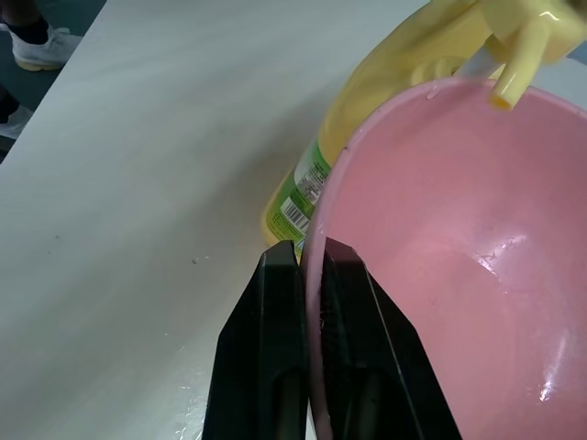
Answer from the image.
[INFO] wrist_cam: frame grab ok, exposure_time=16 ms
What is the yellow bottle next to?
The yellow bottle is next to the pink bowl, on the white surface.
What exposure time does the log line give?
16 ms
Which of the spot at pixel (537, 334) and the spot at pixel (124, 96) is the camera farther from?
The spot at pixel (124, 96) sits farther back.
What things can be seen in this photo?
A pink bowl, a yellow bottle with a label and a spout, black gripper fingers, a white table, and someone's feet in white shoes.
Estimate how far from the lens the spot at pixel (69, 272) is. Roughly is fine.
Approximately 9 inches.
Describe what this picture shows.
A black gripper holds the rim of a pink bowl over a white surface, with a yellow bottle and its spout beside it and a person's white shoes at the top left.
Is the yellow spout at pixel (509, 75) at a shallower depth than the spot at pixel (500, 260)? Reply YES or NO.
YES
